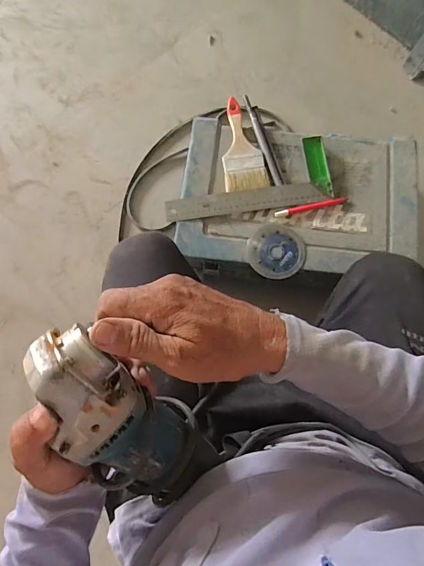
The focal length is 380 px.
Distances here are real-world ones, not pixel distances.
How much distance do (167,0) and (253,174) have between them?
59.0 centimetres

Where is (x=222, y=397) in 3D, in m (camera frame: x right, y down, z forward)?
(0.012, 0.134, 0.445)

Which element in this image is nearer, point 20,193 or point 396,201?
point 396,201

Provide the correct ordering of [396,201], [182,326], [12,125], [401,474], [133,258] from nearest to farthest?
[182,326], [401,474], [133,258], [396,201], [12,125]

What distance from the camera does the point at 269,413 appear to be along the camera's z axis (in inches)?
17.16

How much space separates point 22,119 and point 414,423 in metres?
0.958

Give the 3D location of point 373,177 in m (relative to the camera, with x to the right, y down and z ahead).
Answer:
(0.296, -0.193, 0.692)

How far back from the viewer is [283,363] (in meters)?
0.259

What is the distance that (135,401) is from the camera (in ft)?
0.870

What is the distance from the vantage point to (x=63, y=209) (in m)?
0.811

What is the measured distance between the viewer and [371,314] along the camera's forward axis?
508 millimetres

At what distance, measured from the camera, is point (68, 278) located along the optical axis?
76.0 centimetres

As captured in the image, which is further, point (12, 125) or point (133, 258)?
point (12, 125)

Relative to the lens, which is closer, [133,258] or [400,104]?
[133,258]

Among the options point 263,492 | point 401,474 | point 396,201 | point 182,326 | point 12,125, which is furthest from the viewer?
point 12,125

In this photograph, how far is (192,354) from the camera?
9.63 inches

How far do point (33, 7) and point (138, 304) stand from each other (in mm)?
1066

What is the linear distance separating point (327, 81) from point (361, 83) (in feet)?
0.253

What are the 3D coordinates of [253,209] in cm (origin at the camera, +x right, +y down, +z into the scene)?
(7.5, -13.2, 68.2)

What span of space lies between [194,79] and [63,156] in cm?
34.8

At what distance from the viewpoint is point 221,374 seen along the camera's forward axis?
0.823 feet

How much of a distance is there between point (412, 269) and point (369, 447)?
10.76 inches

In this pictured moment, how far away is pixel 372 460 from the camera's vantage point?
40.6 centimetres
